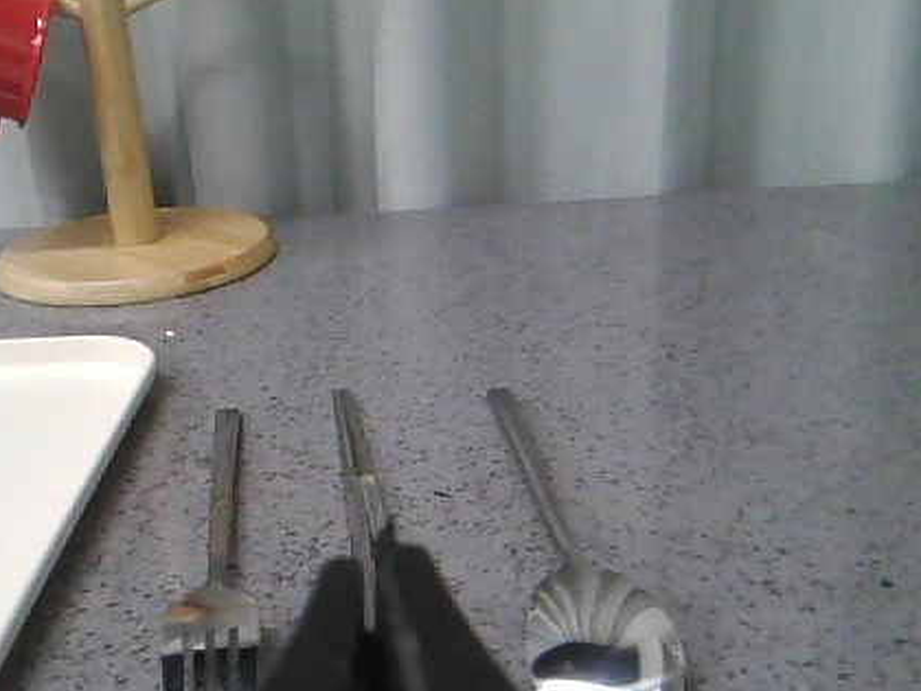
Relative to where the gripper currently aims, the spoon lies 2.1 inches right and 3.4 inches down.
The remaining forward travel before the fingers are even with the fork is 4.7 inches.
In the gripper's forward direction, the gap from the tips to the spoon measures 4.4 inches.
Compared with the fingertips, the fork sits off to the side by 1.5 inches left.
